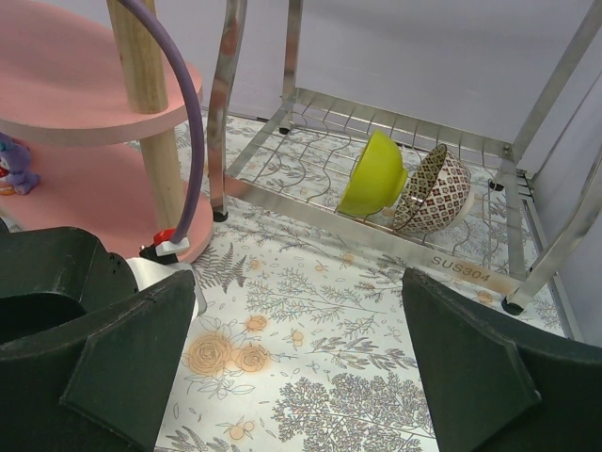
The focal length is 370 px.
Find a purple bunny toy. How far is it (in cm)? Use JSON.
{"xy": [17, 179], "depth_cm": 43.1}
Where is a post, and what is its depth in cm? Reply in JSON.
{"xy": [141, 56], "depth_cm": 25.8}
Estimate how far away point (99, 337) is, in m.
0.08
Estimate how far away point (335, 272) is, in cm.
44.6
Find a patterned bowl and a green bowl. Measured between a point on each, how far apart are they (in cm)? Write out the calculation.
Patterned bowl: pixel (435, 192), depth ≈ 39.6 cm
Green bowl: pixel (379, 176), depth ≈ 41.5 cm
Offset across the image ≈ 6.0 cm
Depth offset = 41.5 - 39.6 = 1.9 cm
Straight-line distance = sqrt(offset across the image^2 + depth offset^2) = sqrt(6.0^2 + 1.9^2) = 6.3 cm
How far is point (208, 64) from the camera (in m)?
0.69
